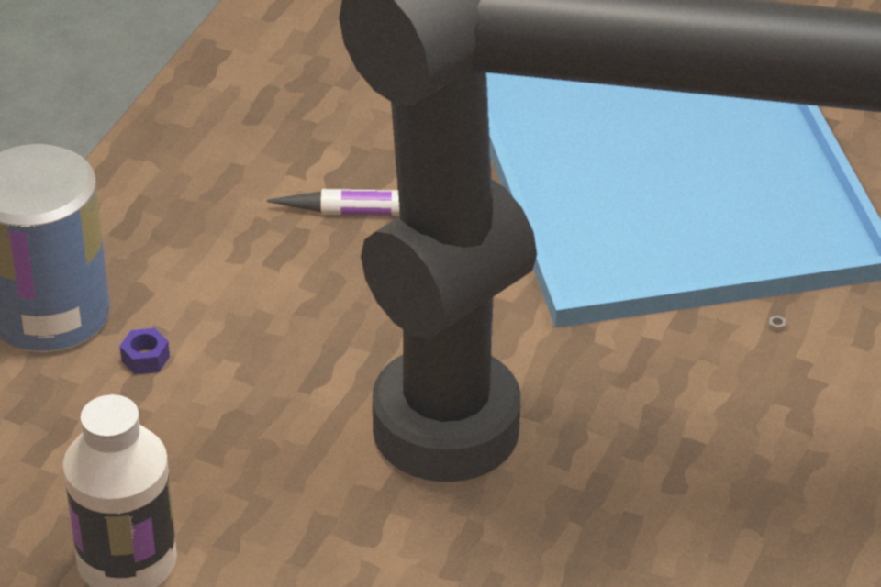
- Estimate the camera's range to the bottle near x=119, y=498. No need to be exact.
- Approx. 122 cm
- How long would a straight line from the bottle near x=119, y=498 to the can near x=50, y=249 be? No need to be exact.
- Approx. 20 cm
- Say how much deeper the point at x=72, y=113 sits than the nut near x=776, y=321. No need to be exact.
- Approx. 117 cm
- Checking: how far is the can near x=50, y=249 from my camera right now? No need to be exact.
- Approx. 136 cm
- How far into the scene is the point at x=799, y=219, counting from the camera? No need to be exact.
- Approx. 151 cm
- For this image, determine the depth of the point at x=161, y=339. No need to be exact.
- Approx. 141 cm
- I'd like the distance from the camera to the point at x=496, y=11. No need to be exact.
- Approx. 116 cm
